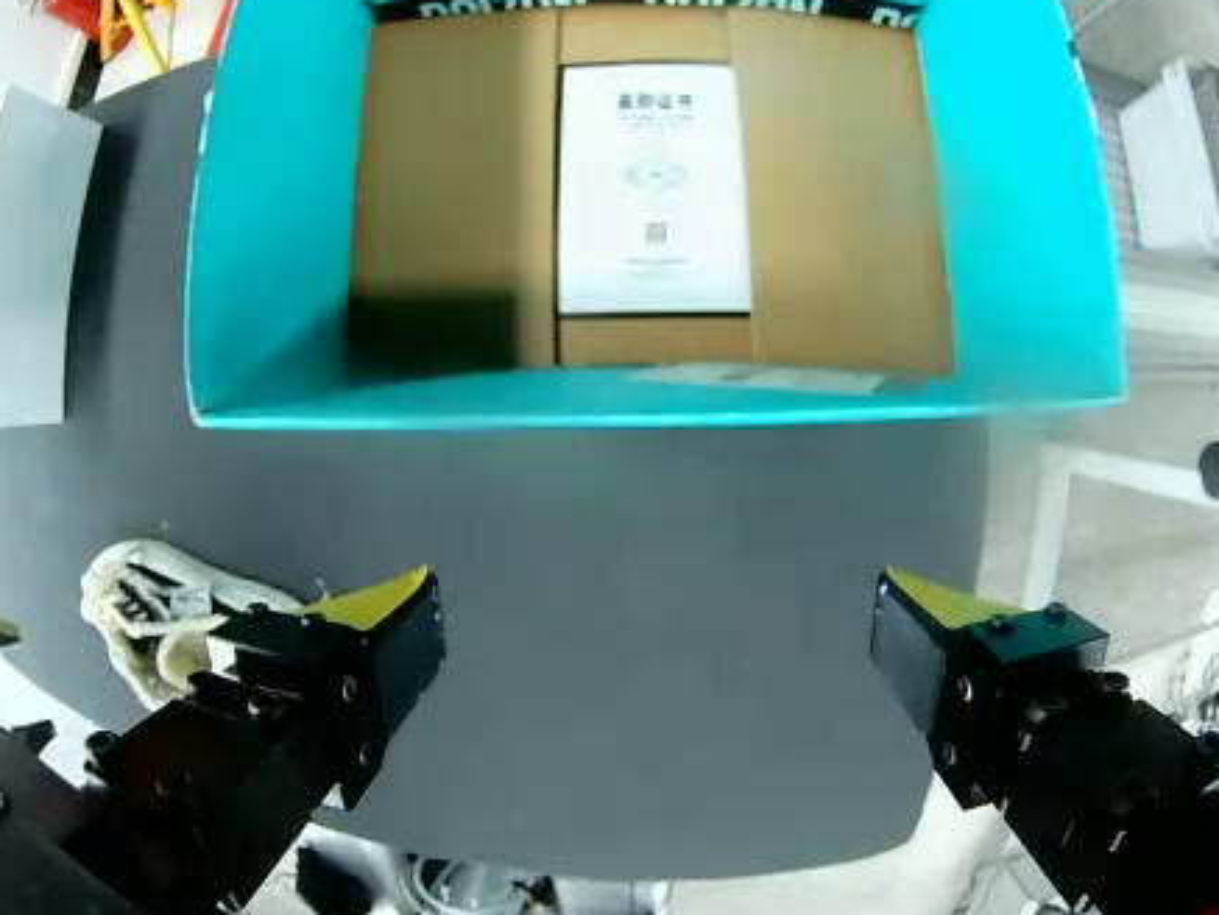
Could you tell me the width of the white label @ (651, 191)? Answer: ~11.2 cm
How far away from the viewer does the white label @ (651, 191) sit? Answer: ~34.4 cm
